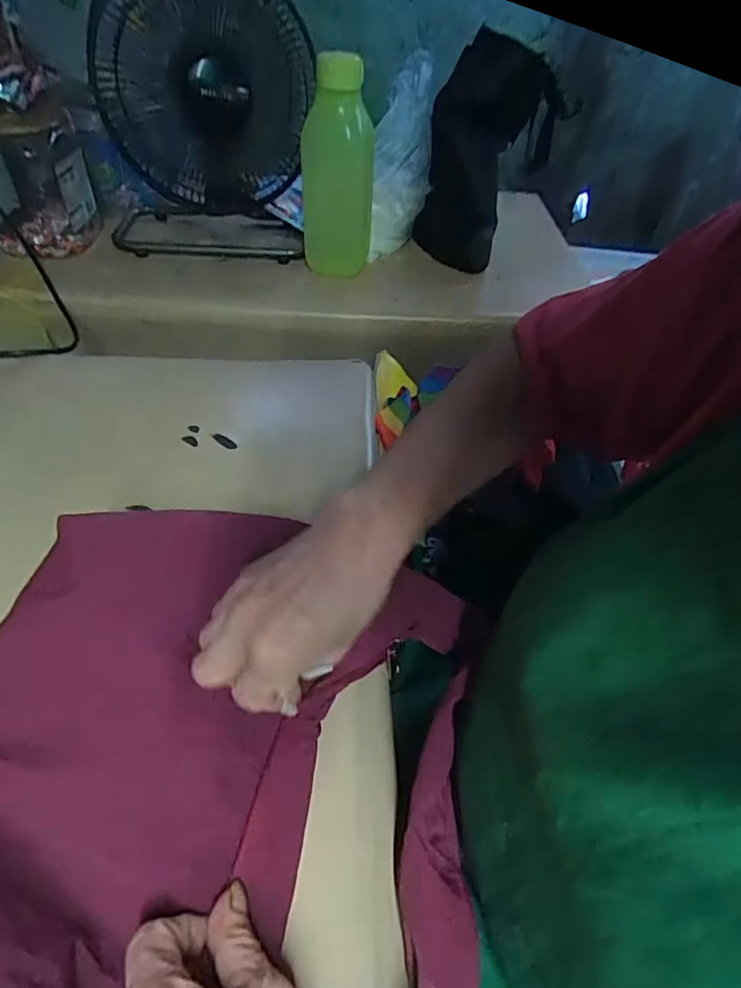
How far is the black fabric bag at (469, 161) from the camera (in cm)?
83.0
